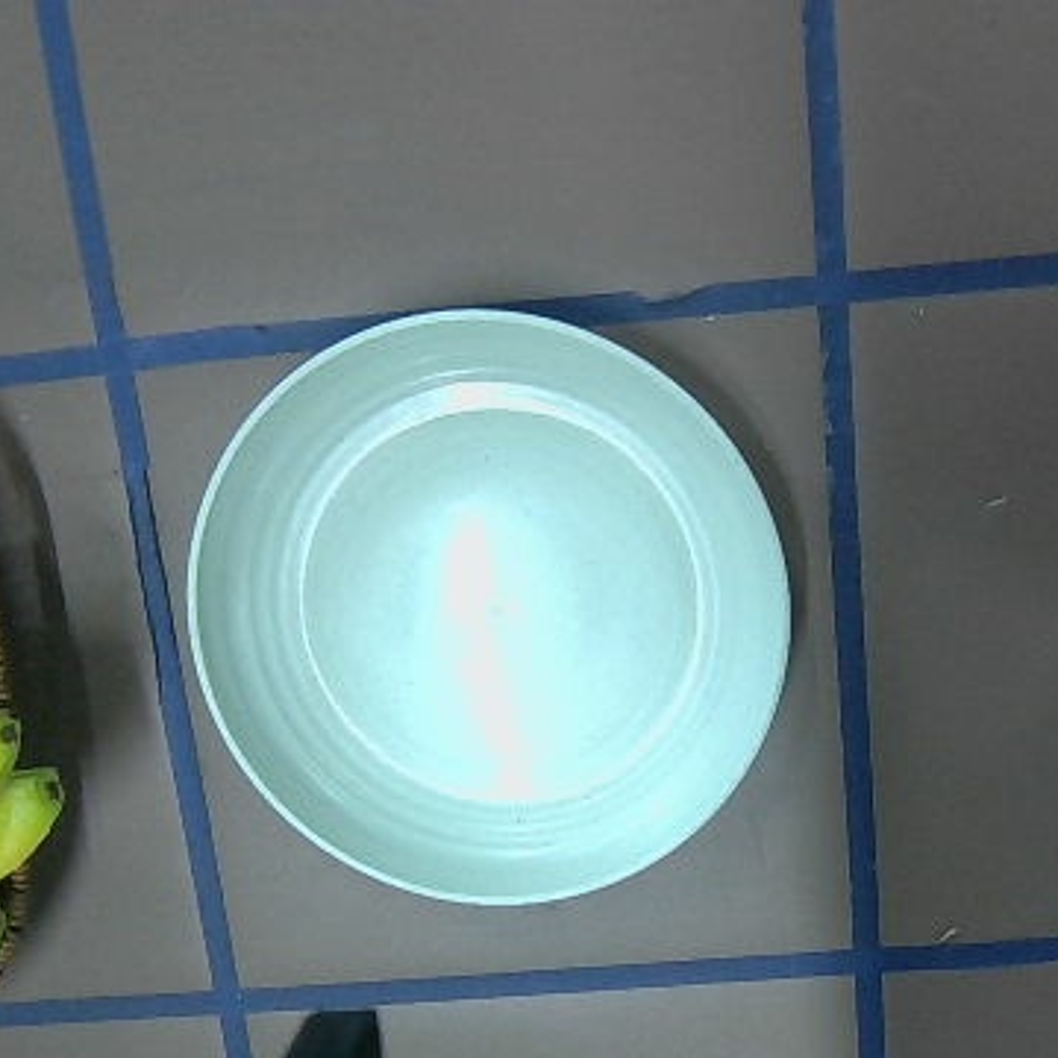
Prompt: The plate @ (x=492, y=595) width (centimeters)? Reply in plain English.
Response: To fit around the plate @ (x=492, y=595), the fingers should spread 19.6 cm.

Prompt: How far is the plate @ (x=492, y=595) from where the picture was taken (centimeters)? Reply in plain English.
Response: From the lens, the plate @ (x=492, y=595) is about 46.4 cm away.

